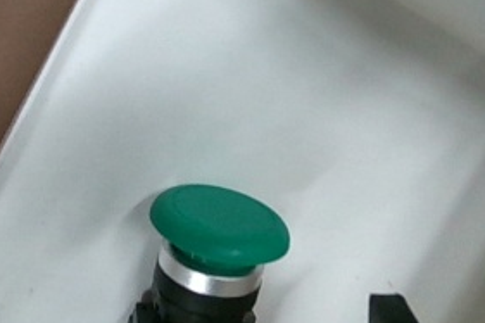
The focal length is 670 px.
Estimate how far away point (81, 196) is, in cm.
18.5
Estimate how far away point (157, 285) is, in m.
0.178
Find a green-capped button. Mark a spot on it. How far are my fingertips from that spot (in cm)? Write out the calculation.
Where the fingertips would meet: at (172, 308), depth ≈ 16.4 cm
Green-capped button: at (221, 234), depth ≈ 16.9 cm
Forward = object depth − fingertip depth = 16.9 − 16.4 = 0.5 cm
Right of the fingertips ≈ 1.2 cm
Down from the fingertips ≈ -1.7 cm
Straight-line distance = √(forward² + right² + down²) = √(0.5² + 1.2² + (-1.7)²) = 2.1 cm
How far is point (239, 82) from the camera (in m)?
0.191
